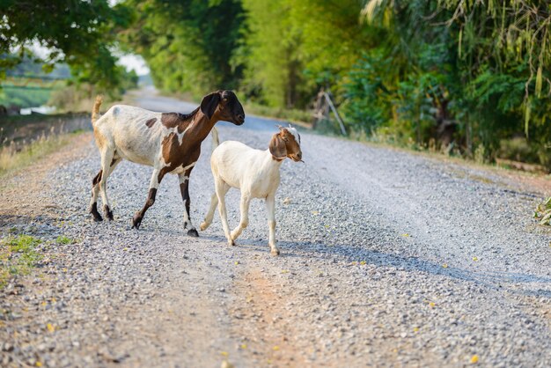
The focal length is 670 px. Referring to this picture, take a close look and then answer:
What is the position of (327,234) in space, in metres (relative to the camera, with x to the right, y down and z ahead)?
(0.67, 0.65, 8.56)

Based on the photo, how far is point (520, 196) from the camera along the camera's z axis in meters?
12.4

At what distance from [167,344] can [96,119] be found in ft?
15.6

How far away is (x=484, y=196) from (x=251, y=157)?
6129mm

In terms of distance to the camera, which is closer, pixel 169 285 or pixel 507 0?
pixel 169 285

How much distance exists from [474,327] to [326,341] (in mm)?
1388

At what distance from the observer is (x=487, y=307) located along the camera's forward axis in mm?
6234

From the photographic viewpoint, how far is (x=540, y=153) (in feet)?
68.4

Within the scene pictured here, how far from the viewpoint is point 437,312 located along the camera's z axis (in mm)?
6008

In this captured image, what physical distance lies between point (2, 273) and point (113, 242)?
1500 millimetres

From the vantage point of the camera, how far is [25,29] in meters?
21.6

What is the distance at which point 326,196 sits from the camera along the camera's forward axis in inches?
432

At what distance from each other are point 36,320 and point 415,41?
16.8 metres

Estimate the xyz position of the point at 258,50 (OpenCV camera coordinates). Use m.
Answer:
(-0.86, -6.66, 33.44)

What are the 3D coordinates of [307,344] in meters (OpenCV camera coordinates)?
(0.25, 1.25, 5.23)

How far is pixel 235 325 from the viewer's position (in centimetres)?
547

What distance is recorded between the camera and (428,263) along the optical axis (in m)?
7.62

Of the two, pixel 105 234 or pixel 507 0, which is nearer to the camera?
pixel 105 234

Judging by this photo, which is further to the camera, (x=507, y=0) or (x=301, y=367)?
(x=507, y=0)

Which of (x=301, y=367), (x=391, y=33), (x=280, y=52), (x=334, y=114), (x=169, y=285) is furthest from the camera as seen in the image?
(x=280, y=52)

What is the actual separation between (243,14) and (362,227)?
28.9 metres

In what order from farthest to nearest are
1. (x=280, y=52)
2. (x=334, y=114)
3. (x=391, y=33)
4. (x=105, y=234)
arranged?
(x=280, y=52) → (x=334, y=114) → (x=391, y=33) → (x=105, y=234)

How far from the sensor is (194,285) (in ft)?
20.7
